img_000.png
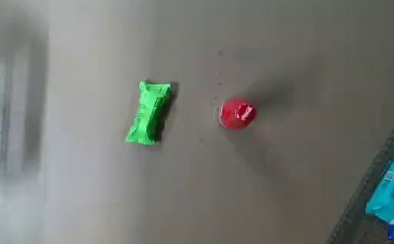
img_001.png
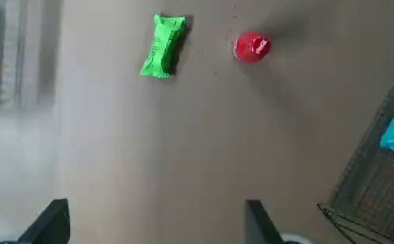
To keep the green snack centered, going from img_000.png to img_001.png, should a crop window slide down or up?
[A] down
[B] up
[B] up
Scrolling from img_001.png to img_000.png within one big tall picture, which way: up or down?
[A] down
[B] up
[B] up
